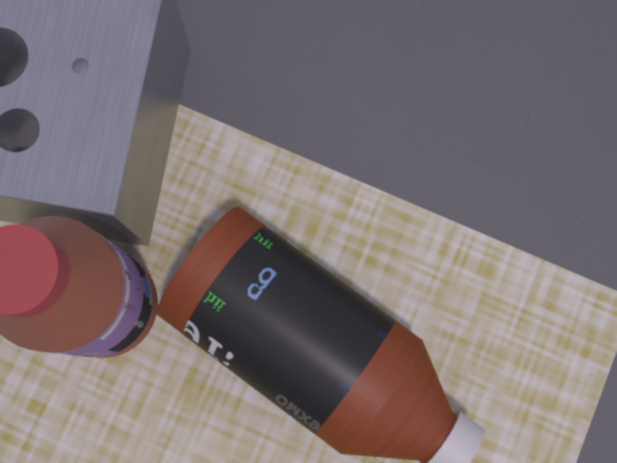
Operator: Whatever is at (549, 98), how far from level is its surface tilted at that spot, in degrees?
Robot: 0
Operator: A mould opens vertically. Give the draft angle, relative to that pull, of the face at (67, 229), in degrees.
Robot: 27
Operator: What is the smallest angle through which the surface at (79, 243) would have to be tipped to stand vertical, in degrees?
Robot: 27
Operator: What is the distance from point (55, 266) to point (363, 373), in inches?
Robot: 5
